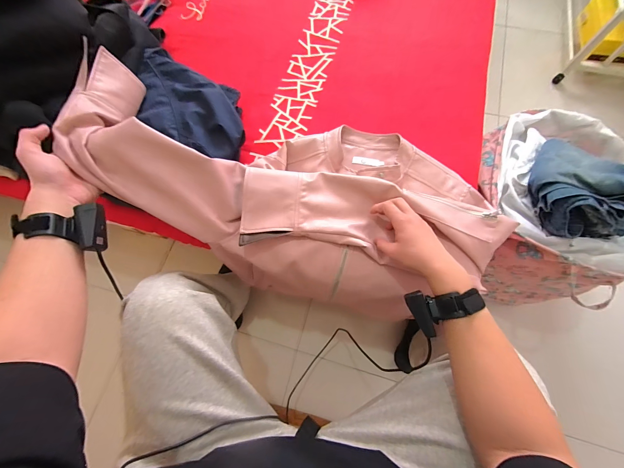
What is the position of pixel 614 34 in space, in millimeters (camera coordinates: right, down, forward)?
(1164, -769, 1020)

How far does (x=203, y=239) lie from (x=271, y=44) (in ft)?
1.986

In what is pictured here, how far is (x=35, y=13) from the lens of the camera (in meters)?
0.504

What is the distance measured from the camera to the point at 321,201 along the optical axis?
0.527m

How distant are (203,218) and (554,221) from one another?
0.743 meters

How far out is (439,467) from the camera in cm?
37.3

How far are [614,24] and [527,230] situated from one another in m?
1.063

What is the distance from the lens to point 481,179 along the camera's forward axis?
71.7cm

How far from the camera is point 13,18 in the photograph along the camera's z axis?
1.543ft

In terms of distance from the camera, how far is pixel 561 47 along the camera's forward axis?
4.169 ft

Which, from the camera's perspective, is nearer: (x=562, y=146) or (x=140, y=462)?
(x=140, y=462)

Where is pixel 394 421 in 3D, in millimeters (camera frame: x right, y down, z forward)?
(136, 308, 435)

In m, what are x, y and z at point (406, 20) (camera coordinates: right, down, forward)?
(0.259, -0.588, 0.728)

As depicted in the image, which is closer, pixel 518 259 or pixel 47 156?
pixel 47 156

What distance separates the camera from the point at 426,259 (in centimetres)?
41.0

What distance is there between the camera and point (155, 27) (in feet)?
2.702

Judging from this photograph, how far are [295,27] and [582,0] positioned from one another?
152.8cm

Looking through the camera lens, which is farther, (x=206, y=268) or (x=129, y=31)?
(x=206, y=268)

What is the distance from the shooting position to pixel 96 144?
440 mm

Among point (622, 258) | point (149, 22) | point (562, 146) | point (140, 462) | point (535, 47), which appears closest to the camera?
point (140, 462)

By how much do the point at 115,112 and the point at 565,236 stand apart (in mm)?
953

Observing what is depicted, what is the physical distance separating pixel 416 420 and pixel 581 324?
40.47 inches

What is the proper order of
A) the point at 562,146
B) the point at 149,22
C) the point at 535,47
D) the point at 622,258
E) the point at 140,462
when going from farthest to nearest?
1. the point at 535,47
2. the point at 149,22
3. the point at 562,146
4. the point at 622,258
5. the point at 140,462
